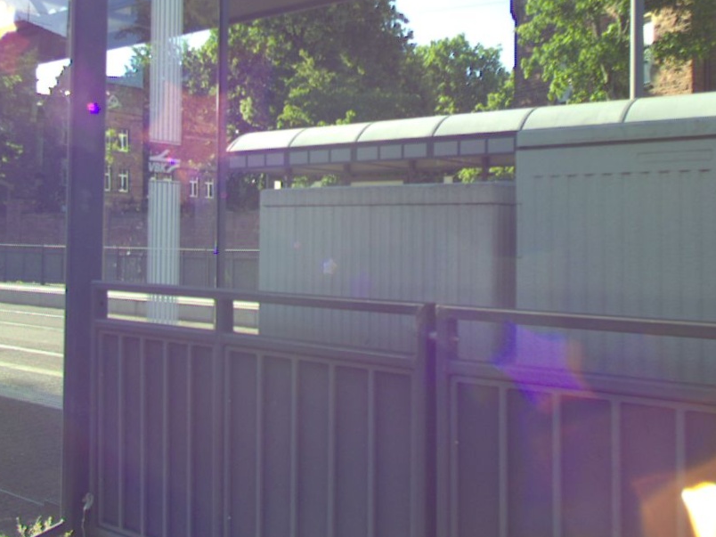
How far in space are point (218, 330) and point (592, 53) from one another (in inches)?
673

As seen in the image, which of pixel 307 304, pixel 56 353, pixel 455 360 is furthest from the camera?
pixel 307 304

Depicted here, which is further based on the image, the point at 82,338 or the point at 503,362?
the point at 82,338

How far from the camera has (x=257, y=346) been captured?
12434mm

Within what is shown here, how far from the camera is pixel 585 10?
27485mm

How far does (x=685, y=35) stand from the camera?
2765 cm

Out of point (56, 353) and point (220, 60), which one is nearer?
point (220, 60)

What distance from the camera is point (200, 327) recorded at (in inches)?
590

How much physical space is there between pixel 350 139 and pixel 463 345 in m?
3.78

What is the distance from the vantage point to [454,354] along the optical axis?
1202 cm

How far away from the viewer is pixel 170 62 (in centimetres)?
335

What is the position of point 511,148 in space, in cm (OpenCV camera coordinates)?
(209, -162, 1257)

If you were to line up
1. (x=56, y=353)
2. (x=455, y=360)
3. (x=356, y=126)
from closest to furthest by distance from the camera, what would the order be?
(x=56, y=353) < (x=455, y=360) < (x=356, y=126)

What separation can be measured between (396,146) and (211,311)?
4.28m

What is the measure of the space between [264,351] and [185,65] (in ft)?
28.8

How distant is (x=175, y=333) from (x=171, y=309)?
1.71 meters

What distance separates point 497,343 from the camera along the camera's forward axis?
1216 centimetres

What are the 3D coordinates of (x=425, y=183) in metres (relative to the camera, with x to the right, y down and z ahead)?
(0.17, -0.22, 2.39)

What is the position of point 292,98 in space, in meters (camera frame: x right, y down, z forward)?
(-2.87, -7.18, 38.16)

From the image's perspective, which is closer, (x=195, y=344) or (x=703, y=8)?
(x=195, y=344)

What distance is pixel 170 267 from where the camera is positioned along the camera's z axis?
338 cm

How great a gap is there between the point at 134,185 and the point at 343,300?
2021 cm

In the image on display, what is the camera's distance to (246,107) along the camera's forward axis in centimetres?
4219
